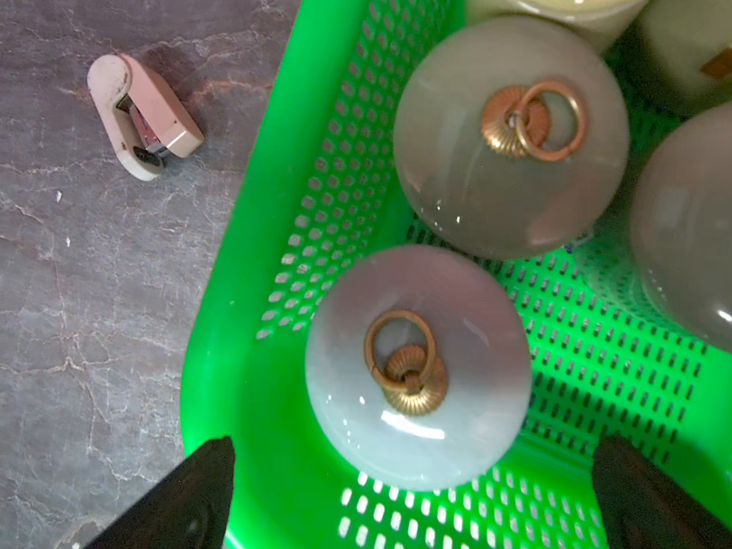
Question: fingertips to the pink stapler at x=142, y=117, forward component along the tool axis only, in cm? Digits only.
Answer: 17.4

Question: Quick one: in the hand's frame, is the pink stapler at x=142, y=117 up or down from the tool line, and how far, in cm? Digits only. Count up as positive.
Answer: 4.9

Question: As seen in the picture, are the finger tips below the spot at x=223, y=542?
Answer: no

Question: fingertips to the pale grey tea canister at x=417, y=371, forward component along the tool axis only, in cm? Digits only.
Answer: 3.4

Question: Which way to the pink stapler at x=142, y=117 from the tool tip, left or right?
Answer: left

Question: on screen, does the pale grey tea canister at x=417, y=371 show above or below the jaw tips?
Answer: above

